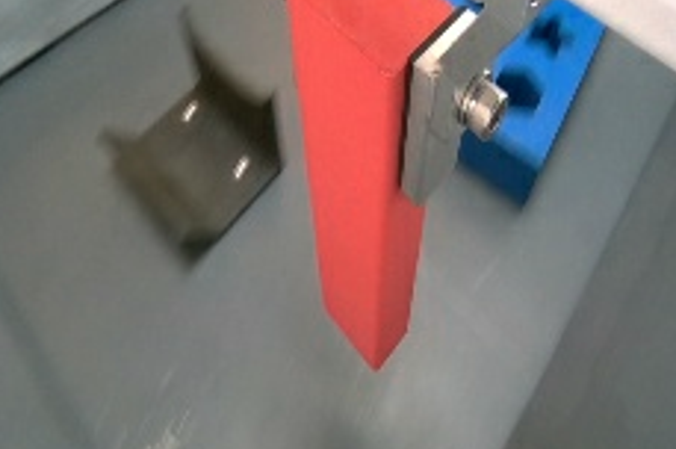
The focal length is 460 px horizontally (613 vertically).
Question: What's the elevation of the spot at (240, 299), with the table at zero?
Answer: 0.0 centimeters

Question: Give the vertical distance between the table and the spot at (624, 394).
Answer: 5.5 centimeters

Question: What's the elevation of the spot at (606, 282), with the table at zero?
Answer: 1.9 centimeters

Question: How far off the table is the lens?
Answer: 33.9 centimeters

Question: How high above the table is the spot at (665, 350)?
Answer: 6.4 centimeters

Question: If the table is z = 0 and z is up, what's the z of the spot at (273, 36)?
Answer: 0.0 centimeters

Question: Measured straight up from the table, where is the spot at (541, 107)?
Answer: 5.0 centimeters

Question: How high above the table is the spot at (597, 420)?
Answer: 4.8 centimeters

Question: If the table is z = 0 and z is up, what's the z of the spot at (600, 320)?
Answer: 2.7 centimeters

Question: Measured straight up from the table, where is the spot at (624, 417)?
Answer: 5.9 centimeters

